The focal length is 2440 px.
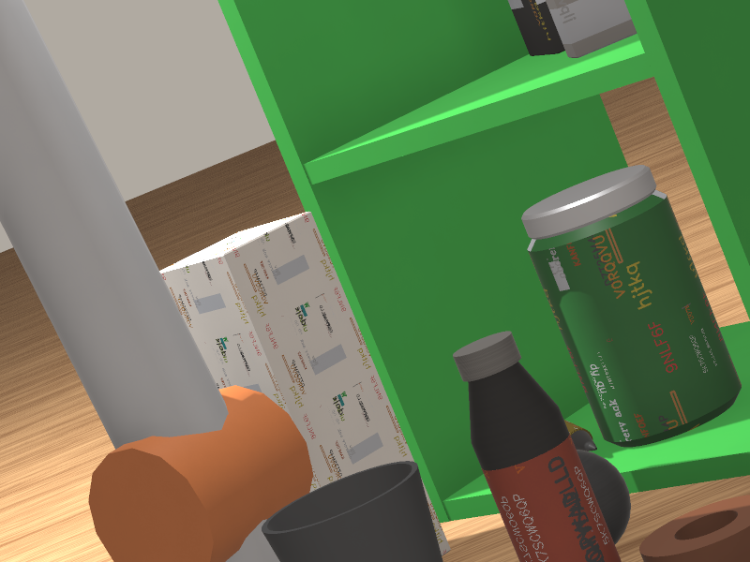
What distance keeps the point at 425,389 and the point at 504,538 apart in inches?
5.14

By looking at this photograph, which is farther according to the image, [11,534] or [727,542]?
[11,534]

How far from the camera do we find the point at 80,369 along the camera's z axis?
4.201 ft

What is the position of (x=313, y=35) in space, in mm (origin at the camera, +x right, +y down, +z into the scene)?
(-36, -146, 1445)

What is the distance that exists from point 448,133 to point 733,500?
27.9cm

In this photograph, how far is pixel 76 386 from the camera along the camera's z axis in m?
2.784

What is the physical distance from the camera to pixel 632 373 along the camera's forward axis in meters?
1.366

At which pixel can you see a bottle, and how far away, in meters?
(530, 459), 1.141 meters

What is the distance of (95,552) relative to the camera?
5.877ft

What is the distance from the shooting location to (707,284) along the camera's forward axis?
1.852 m

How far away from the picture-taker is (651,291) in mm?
1359

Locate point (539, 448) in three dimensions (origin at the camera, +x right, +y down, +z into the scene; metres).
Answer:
(0.077, 0.078, 1.141)

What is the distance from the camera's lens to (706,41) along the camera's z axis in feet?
4.074

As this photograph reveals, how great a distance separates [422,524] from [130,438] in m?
0.189

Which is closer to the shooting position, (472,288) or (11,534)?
(472,288)

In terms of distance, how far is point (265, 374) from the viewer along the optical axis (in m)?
1.324

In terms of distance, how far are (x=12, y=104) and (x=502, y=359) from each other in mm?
298
